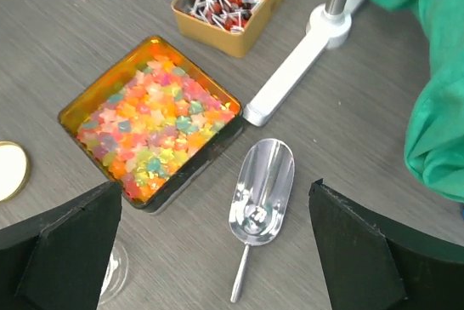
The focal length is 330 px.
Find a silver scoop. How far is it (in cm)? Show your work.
Location: (266, 176)
Edges: (233, 302), (276, 139)
Size in the image = sqrt((276 - 233)^2 + (302 - 139)^2) = 169 px
Physical size: about 18.1 cm
Distance = focal length * physical size / size in the image = 330 * 18.1 / 169 = 35.3 cm
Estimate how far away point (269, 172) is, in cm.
35.8
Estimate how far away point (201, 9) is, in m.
0.491
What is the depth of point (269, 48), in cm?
47.8
